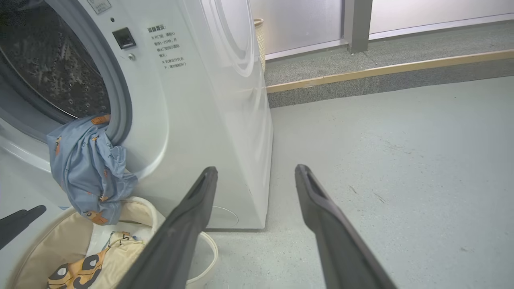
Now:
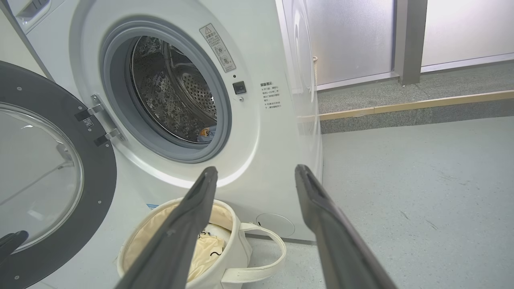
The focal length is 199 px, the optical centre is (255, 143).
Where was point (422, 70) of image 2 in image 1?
[370, 37]
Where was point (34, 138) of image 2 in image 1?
out of view
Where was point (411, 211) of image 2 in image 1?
[360, 184]
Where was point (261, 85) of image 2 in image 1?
[149, 30]
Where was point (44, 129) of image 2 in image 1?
out of view
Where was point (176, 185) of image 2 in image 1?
hidden
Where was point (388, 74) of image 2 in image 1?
[338, 41]
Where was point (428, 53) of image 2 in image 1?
[376, 19]
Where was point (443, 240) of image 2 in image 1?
[390, 211]
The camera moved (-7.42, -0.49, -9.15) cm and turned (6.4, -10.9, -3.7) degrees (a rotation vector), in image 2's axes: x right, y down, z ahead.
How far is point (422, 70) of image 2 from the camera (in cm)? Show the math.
In image 1: (370, 37)
Lens distortion: too large to triangulate
Depth ≈ 103.9 cm
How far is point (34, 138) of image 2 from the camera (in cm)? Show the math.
In image 1: out of view, so can't triangulate
Depth ≈ 38.5 cm
